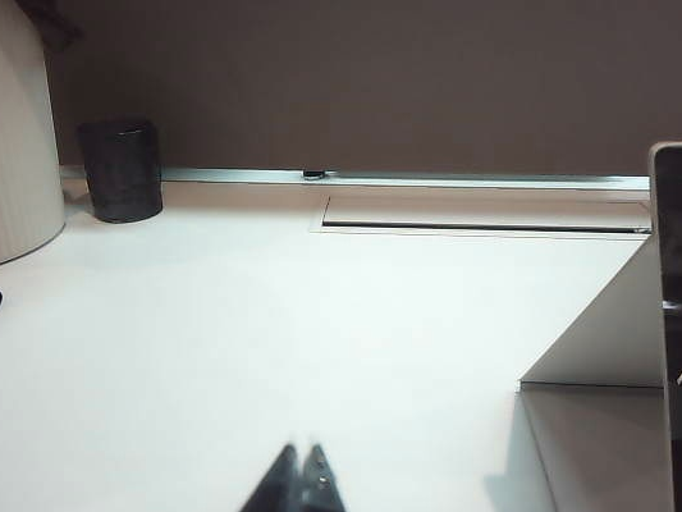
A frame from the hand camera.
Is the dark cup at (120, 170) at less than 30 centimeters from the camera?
No

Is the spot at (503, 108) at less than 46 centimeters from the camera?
No

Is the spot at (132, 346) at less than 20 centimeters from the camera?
No

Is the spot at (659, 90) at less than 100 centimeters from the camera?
Yes

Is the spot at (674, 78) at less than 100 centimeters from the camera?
Yes

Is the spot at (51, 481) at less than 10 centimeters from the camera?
No

